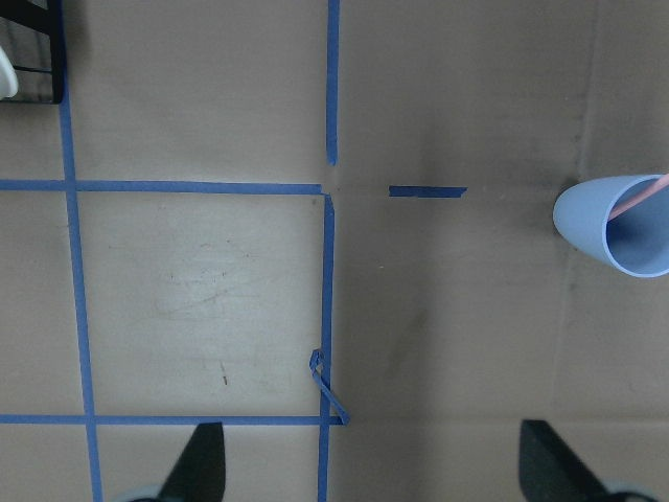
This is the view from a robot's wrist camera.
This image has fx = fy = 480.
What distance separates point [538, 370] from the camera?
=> It's 19.7 in away.
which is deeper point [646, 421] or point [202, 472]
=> Point [646, 421] is farther.
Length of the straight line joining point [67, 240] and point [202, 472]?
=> Around 16.0 in, point to point.
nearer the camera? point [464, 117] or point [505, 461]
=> Pretty sure it's point [464, 117].
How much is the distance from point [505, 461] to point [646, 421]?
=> 6.2 in or so.
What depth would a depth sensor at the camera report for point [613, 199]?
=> Roughly 14.2 in from the viewpoint.
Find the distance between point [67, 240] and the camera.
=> 17.9 in.
